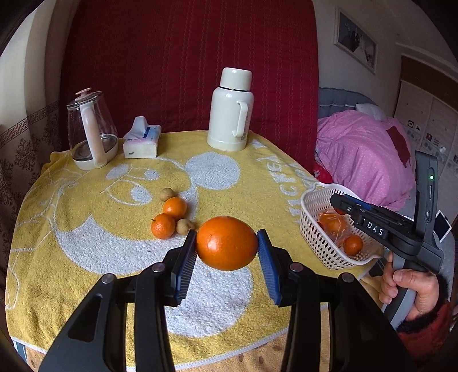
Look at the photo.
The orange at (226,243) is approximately 0.04 metres in width.
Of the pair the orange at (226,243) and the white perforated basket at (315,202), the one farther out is the white perforated basket.
